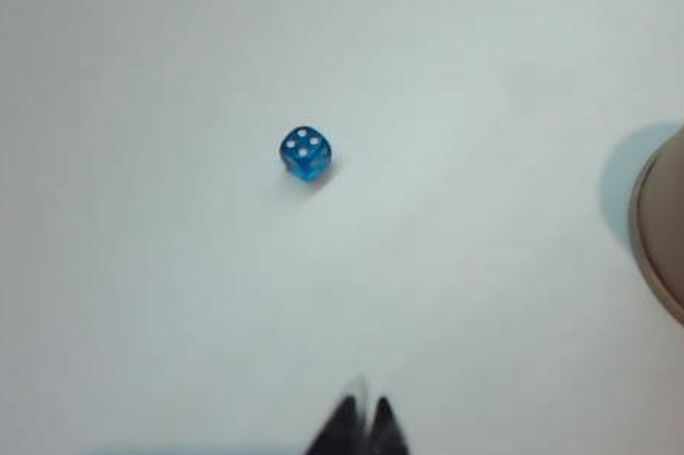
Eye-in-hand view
Any idea how wide the blue die is, in cm?
I'd estimate 1.5 centimetres.

Find the distance between the blue die and the camera. Report lengths in cm.
Around 20.0 centimetres.

